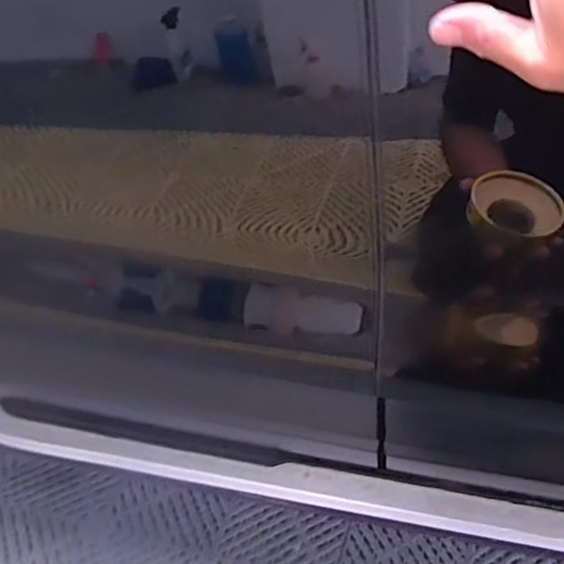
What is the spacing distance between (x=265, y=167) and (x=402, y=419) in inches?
48.27

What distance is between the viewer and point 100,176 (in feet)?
5.959

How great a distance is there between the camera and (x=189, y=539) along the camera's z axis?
98.1cm

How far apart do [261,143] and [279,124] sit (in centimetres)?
46.8

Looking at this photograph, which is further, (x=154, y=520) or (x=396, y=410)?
(x=154, y=520)

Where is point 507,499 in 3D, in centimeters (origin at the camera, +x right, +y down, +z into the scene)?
(27.5, 26.6, 69.1)

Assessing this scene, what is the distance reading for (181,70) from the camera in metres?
2.115

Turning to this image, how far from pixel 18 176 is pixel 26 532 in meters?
1.223

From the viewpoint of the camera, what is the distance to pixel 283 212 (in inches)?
64.96

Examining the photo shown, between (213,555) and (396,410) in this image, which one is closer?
(396,410)

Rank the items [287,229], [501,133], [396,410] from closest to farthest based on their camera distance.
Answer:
[396,410], [501,133], [287,229]

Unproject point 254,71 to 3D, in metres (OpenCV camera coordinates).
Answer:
(-0.080, -0.716, 2.149)

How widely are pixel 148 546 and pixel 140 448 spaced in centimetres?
25.9

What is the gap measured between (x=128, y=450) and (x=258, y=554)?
279mm

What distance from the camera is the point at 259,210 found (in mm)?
1656

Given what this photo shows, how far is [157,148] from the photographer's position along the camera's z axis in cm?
191.3

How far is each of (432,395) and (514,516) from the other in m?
0.212

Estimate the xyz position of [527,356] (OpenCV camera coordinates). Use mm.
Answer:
(306, 94, 709)

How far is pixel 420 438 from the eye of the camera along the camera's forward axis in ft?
2.159

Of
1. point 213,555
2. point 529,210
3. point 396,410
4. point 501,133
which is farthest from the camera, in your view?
point 213,555

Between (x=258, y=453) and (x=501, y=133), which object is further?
(x=501, y=133)

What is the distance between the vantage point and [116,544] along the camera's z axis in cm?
99.8

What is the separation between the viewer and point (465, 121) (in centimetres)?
87.1
